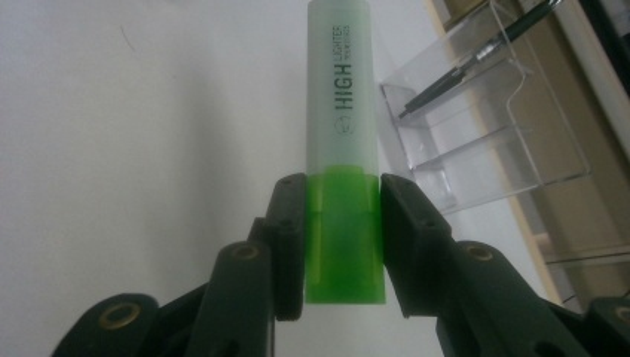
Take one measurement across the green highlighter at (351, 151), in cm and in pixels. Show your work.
Physical span ~ 1.9 cm
Edge pixels: (308, 151), (376, 151)
Span in pixels = 376 - 308 = 68 px
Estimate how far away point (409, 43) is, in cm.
35.9
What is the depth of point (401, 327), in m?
0.20
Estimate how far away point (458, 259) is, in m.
0.07
